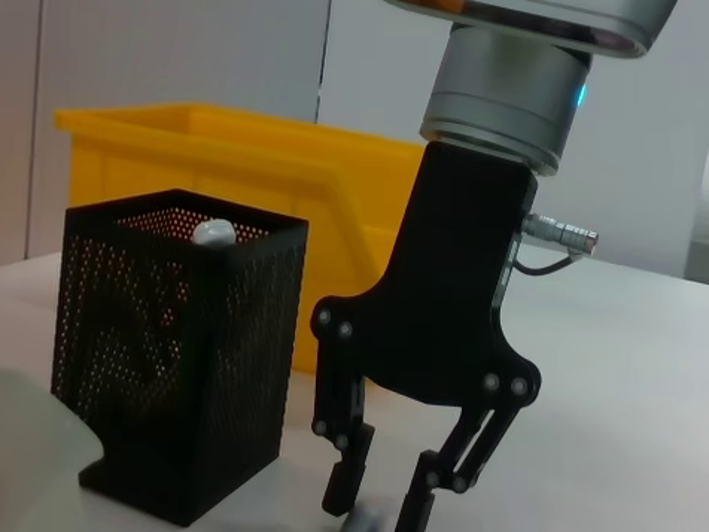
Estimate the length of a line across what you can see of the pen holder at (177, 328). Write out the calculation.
Real span ≈ 9.8 cm
Opposite edges: (55, 342), (288, 371)
Span in pixels = √((288 − 55)² + (371 − 342)²) = 235 px
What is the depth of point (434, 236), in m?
0.30
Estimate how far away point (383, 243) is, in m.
0.60
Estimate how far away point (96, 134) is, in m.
0.52
